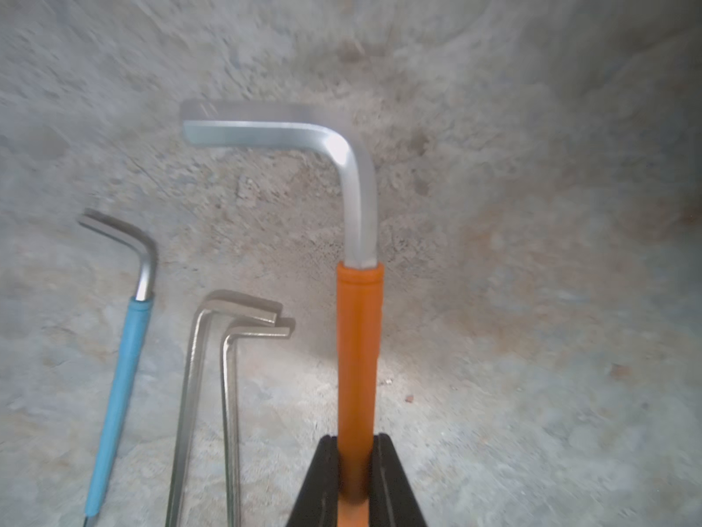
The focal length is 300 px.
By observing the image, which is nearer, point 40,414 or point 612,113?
point 612,113

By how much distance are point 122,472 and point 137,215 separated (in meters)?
0.115

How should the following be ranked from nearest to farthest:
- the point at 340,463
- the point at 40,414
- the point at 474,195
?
the point at 340,463 < the point at 474,195 < the point at 40,414

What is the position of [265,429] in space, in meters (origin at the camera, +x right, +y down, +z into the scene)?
(-0.038, 0.068, 0.129)

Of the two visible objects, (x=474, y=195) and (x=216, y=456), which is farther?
(x=216, y=456)

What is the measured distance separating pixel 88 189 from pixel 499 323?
159 mm

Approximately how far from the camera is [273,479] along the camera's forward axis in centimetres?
13.5

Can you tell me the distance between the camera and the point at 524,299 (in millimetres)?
112

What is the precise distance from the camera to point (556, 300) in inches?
4.39

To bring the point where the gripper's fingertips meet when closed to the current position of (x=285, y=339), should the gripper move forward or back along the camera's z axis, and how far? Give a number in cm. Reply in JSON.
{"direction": "forward", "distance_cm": 2.5}

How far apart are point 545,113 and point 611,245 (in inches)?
2.02

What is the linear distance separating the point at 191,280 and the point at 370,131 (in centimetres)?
8.3

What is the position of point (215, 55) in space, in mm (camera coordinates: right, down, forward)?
(-43, -61, 96)

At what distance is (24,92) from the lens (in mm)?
100

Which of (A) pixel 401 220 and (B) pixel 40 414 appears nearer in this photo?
(A) pixel 401 220

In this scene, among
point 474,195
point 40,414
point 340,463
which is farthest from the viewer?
point 40,414

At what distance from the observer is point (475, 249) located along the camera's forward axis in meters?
0.108

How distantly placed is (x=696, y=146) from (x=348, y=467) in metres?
0.147

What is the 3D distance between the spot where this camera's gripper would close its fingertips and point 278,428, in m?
0.051

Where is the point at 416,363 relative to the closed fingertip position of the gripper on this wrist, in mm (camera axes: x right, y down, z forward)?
(25, -15, 26)

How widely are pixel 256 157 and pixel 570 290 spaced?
12.4 cm

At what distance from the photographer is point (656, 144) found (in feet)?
0.321

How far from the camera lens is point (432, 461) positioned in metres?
0.131

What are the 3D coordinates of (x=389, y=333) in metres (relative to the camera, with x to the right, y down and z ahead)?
(0.016, 0.026, 0.117)

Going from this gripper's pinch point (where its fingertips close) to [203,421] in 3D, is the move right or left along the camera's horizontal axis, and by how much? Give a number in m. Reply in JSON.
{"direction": "left", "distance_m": 0.067}

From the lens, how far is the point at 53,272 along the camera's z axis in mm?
115

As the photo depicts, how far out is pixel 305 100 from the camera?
9.8 cm
